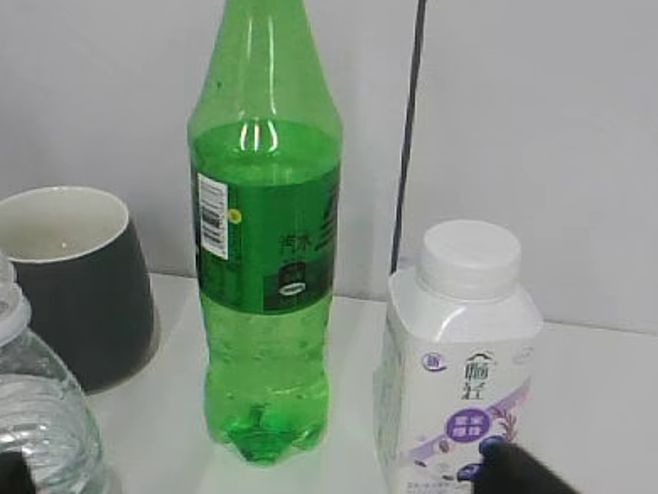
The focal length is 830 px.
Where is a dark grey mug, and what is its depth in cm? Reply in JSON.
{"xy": [68, 238], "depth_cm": 45.3}
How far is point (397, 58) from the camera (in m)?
0.43
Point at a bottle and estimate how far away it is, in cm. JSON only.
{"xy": [267, 132], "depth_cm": 30.2}
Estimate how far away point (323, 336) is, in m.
0.37
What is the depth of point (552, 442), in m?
0.40
